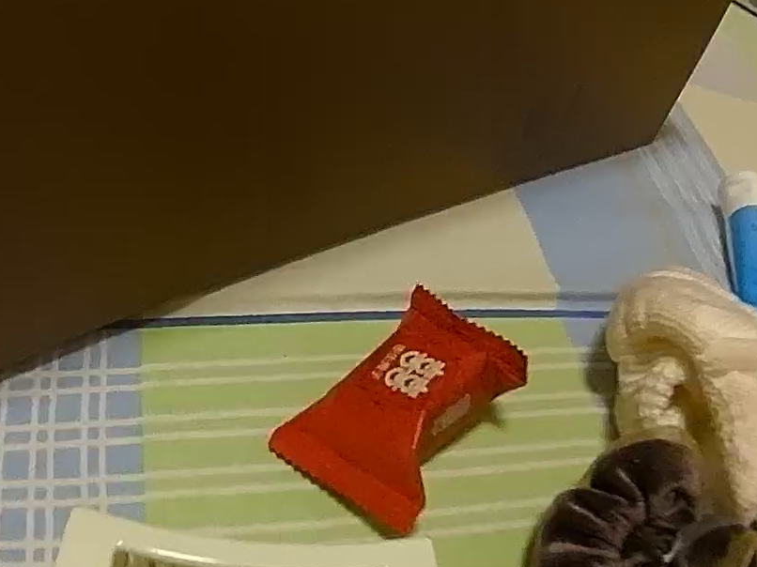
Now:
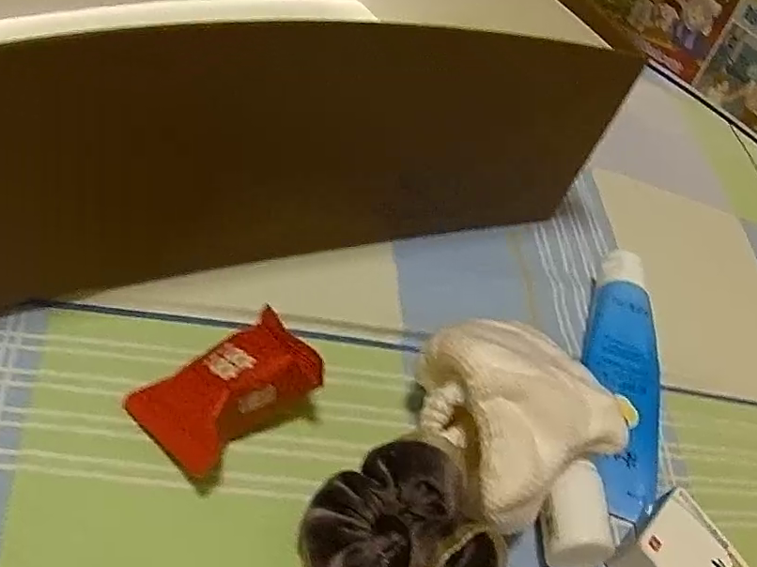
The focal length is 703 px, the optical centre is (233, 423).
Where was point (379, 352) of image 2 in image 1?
[539, 323]
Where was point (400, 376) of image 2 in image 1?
[570, 350]
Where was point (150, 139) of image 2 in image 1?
[267, 83]
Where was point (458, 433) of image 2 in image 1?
[678, 415]
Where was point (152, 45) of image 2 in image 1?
out of view
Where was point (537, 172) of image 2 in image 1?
[650, 91]
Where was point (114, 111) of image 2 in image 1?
[221, 46]
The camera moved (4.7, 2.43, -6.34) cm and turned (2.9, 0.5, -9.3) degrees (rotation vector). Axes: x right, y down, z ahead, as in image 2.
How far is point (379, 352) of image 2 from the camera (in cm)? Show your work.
In image 1: (539, 323)
Lens distortion: too large to triangulate
Depth ~ 29.1 cm
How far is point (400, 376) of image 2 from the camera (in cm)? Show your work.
In image 1: (570, 350)
Lens distortion: too large to triangulate
Depth ~ 28.6 cm
